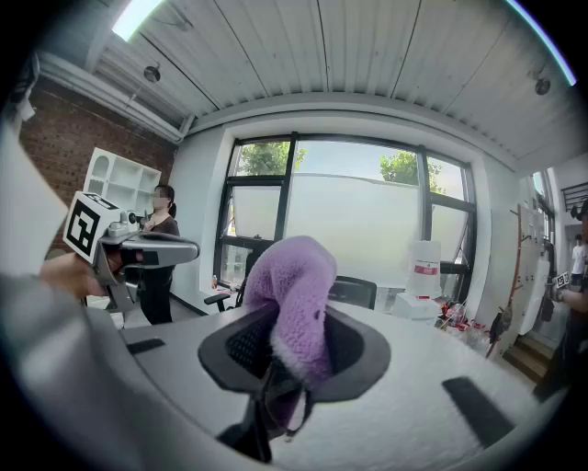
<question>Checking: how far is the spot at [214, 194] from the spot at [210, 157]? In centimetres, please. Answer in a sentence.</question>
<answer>I get 53cm.</answer>
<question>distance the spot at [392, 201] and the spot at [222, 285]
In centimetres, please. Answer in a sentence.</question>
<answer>I get 250cm.</answer>
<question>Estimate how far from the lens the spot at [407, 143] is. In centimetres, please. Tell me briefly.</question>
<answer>About 136cm from the camera.</answer>
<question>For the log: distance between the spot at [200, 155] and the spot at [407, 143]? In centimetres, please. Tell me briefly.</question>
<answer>Estimated: 291cm.</answer>
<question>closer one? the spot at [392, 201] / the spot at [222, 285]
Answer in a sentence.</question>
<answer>The spot at [392, 201] is nearer.</answer>
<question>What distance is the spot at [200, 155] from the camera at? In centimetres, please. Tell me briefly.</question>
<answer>Close to 167cm.</answer>
